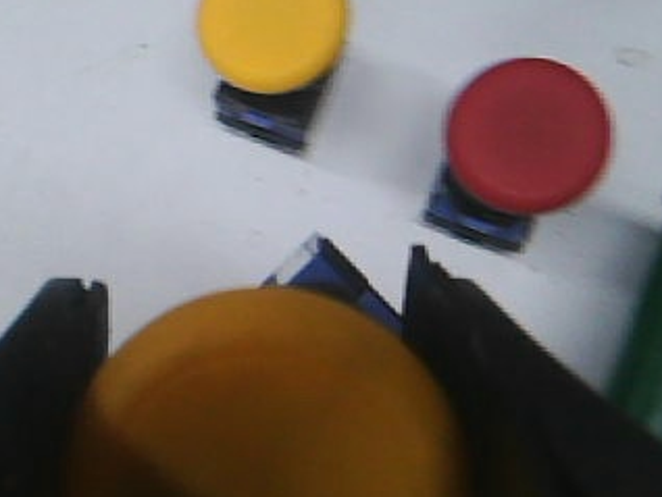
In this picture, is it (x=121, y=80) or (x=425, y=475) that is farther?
(x=121, y=80)

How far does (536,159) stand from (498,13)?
3.77 inches

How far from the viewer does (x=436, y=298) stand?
122 millimetres

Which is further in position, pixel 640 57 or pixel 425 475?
pixel 640 57

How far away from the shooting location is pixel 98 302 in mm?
122

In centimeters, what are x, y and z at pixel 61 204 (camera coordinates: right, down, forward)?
(-8.3, -1.3, 31.3)

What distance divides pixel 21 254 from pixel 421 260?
20.7 centimetres

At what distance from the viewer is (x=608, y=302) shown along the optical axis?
0.31m

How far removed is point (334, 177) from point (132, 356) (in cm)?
21.3

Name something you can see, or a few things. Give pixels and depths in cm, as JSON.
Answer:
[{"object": "red button", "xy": [523, 138], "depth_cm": 23.9}, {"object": "yellow button", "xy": [269, 481], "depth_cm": 9.7}]

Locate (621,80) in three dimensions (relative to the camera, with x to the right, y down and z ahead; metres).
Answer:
(0.088, -0.052, 0.315)

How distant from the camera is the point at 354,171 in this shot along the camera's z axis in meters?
0.31

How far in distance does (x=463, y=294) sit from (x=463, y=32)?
212 mm

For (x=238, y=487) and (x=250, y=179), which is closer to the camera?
(x=238, y=487)

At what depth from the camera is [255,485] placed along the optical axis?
0.10 metres

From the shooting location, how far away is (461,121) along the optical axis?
0.24 metres

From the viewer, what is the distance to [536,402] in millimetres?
96

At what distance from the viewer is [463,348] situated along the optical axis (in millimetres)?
111
